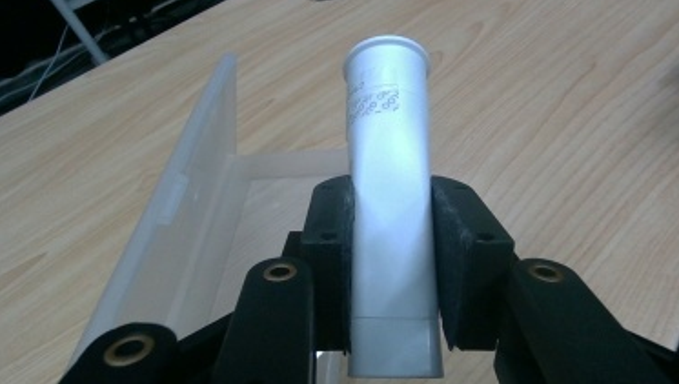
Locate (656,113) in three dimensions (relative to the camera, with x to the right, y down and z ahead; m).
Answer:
(0.184, -0.046, 0.222)

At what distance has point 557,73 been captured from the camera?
259 mm

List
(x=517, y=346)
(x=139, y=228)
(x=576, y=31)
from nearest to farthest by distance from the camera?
(x=517, y=346) → (x=139, y=228) → (x=576, y=31)

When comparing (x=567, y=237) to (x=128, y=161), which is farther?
(x=128, y=161)

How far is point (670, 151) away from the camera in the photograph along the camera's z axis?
0.204m

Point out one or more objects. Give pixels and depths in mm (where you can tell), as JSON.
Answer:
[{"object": "white plastic tube", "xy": [388, 151], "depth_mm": 96}, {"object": "clear plastic case", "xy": [193, 206]}]

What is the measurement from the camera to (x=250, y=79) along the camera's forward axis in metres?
0.324

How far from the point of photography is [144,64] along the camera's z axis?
370mm

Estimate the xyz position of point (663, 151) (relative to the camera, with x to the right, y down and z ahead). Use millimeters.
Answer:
(175, -22, 205)

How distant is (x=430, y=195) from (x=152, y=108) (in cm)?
29.2

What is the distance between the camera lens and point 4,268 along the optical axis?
241mm

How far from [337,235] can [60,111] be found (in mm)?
367

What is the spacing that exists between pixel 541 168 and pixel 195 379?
0.206m

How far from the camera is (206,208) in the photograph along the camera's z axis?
20.3 cm

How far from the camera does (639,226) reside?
0.182 metres

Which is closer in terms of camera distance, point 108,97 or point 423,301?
point 423,301

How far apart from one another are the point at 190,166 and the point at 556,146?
0.637ft

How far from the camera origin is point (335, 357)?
0.562 feet
